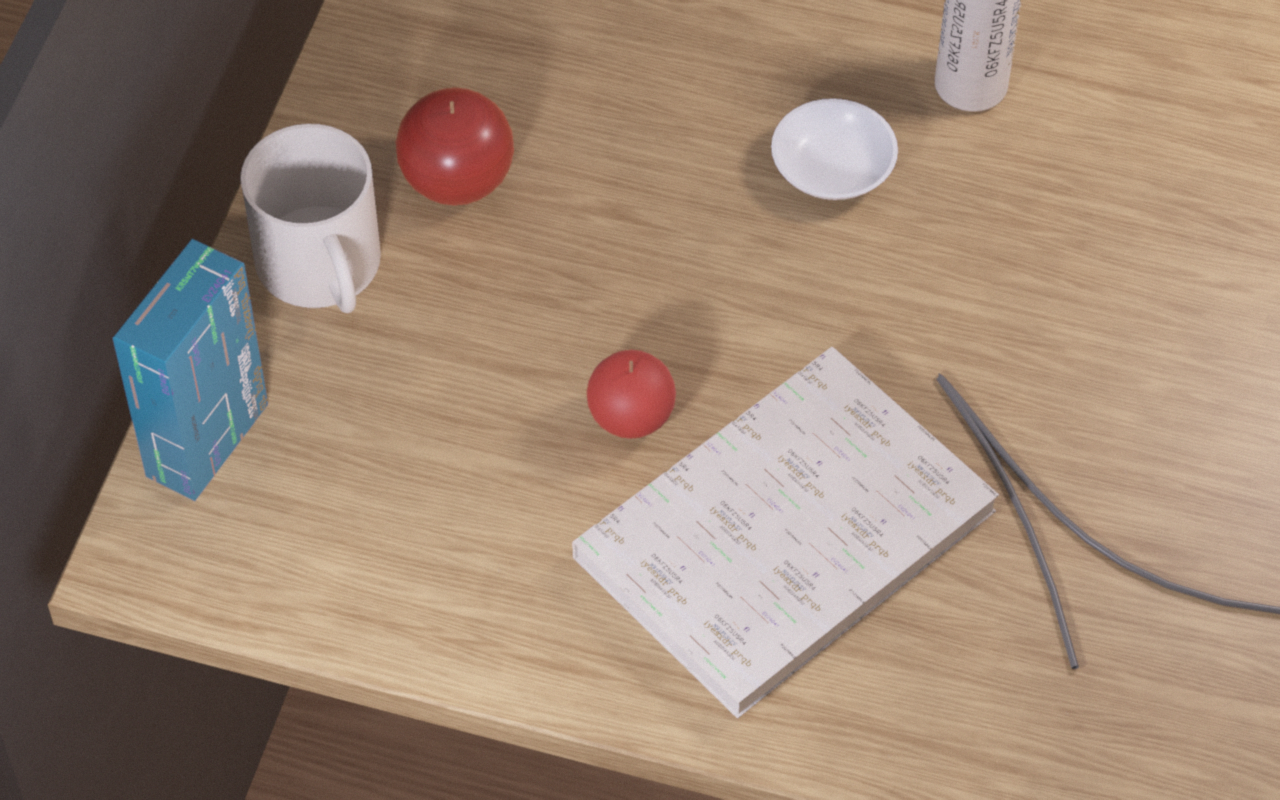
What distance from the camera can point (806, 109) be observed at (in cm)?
226.5

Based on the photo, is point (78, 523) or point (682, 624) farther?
point (78, 523)

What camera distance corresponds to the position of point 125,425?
7.670 feet

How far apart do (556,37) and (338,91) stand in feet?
0.543

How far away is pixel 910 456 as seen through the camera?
2.100 metres

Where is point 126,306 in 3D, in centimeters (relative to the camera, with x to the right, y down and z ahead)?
(-36.9, -6.7, 227.6)

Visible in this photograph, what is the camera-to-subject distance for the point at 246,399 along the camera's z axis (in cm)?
210.9

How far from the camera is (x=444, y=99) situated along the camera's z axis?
7.219ft

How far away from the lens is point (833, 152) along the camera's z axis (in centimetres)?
226.5

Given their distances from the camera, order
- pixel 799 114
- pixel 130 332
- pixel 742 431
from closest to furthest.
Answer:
pixel 130 332 < pixel 742 431 < pixel 799 114

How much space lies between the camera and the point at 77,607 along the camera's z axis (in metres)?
2.059

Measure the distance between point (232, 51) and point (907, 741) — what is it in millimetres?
768

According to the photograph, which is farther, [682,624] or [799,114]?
[799,114]

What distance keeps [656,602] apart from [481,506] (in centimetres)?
14.5

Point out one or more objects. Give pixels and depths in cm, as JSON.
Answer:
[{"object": "bowl", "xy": [834, 149], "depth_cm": 226.6}]

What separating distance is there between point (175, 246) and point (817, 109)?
488 millimetres

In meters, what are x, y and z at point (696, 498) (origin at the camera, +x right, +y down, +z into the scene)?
(0.037, 0.065, 2.082)

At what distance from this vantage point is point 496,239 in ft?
7.303
